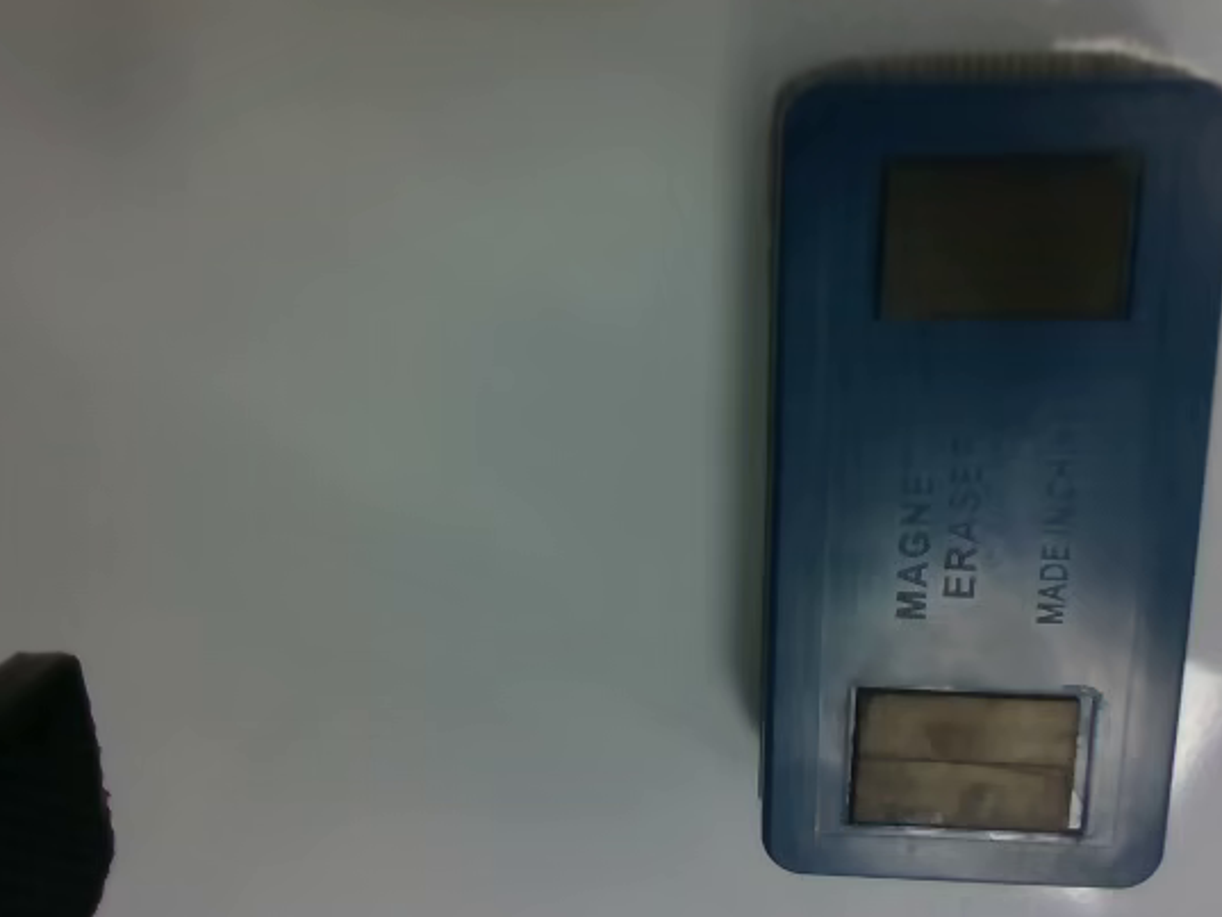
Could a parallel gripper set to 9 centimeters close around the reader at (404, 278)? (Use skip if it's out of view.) skip
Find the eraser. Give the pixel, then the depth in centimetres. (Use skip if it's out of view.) (993, 476), 17.7 centimeters
